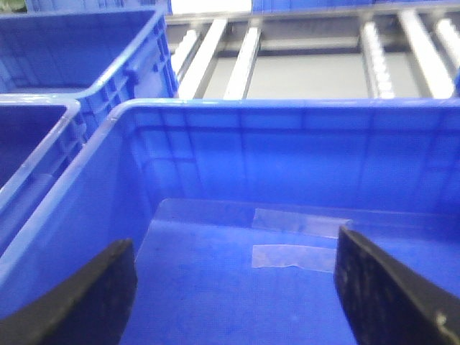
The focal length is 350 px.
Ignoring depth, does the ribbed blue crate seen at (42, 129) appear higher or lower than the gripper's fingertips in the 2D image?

higher

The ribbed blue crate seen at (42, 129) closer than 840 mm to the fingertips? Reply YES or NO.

YES

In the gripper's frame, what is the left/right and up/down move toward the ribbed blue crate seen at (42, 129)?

left: 249 mm, down: 51 mm

